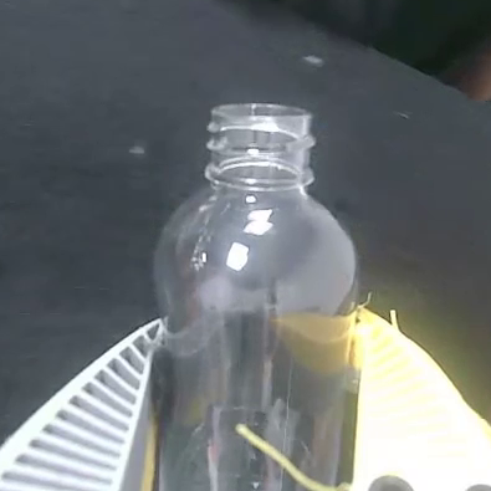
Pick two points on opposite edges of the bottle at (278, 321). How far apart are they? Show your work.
True size ≈ 3.7 cm
Edge pixels: (163, 321), (354, 321)
Size in the image = 354 - 163 = 191 px
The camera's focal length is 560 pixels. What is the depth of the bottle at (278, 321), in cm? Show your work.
Depth = focal length × true size / size in the image = 560 × 3.7 / 191 = 10.8 cm
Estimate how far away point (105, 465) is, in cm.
8.5
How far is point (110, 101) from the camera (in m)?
0.295
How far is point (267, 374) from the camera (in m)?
0.100
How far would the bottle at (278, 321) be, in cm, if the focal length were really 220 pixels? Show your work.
Depth = focal length × true size / size in the image = 220 × 3.7 / 191 = 4.3 cm
